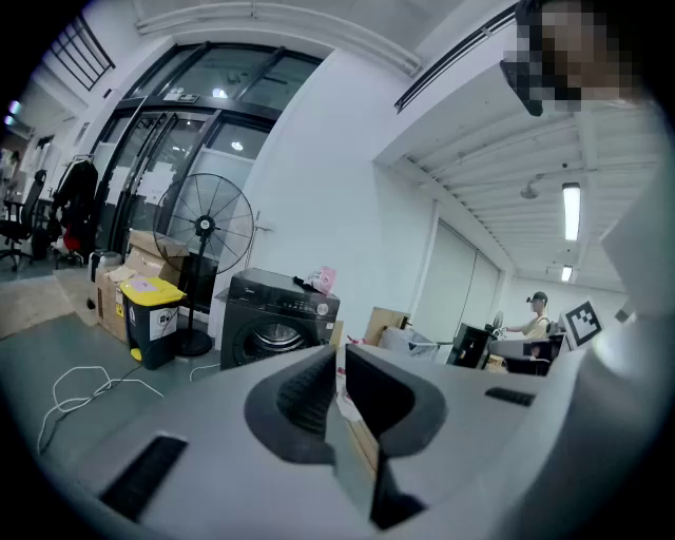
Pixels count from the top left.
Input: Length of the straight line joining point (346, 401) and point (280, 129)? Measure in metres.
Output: about 2.63 metres
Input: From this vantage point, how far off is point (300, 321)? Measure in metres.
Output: about 0.82 metres
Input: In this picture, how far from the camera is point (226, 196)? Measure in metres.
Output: about 1.21 metres
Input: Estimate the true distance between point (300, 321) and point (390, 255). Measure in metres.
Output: about 1.44 metres
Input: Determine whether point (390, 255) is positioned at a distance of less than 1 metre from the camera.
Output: no
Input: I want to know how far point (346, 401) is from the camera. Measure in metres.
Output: about 1.03 metres
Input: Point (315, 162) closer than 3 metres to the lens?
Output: yes
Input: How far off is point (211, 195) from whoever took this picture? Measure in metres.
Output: about 1.17 metres
